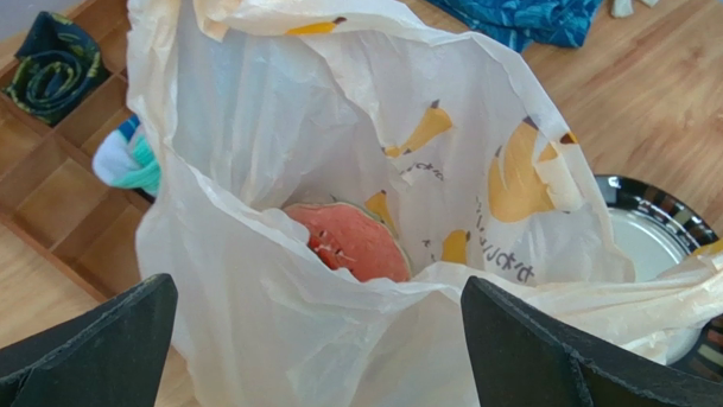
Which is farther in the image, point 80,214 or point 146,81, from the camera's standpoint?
point 80,214

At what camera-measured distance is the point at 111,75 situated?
1.604ft

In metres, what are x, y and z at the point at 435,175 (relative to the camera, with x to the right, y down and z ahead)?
(0.040, -0.015, 0.288)

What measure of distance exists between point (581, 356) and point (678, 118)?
2.082ft

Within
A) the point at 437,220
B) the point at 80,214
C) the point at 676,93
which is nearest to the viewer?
the point at 437,220

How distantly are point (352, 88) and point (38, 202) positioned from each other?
0.366 metres

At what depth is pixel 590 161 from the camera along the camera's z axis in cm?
57.8

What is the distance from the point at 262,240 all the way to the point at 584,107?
1.619ft

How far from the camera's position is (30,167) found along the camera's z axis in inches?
17.64

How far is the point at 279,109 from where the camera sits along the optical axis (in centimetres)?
27.4

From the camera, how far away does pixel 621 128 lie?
0.603 m

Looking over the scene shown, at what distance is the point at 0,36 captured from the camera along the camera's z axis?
0.529m

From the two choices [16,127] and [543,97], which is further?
[16,127]

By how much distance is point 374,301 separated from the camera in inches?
9.34

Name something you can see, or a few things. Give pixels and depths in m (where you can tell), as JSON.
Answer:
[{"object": "bag", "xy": [318, 339], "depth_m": 0.258}, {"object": "watermelon slice", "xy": [348, 241]}]

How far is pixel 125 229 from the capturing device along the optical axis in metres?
0.466

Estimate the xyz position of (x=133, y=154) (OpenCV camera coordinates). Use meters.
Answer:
(-0.189, -0.040, 0.412)

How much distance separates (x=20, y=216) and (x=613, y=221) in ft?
1.906
